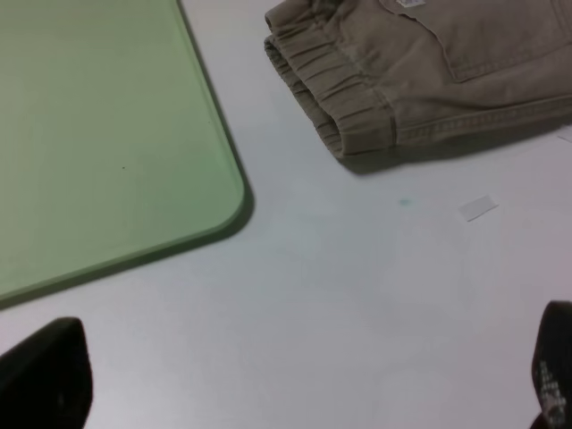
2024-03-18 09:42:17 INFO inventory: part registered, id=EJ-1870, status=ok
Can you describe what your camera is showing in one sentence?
A flat green object with a rounded corner and a brownish garment lie on a pale surface, with dark gripper tips at the lower edges.
Tell me the distance between the waistband at column 331, row 85 and the surface at column 391, row 163. (in centimetres) Tell me briefly.
roughly 8 cm
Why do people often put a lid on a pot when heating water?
A lid keeps the heat in, so the water boils sooner.
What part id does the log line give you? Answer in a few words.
EJ-1870
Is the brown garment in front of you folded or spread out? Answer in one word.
Folded
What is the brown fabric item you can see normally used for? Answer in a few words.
Wearing as clothing
Can you estimate how far the surface at column 110, row 217 is from the surface at column 498, row 59 (centimetres)? Answer in a sentence.
It's about 33 cm.
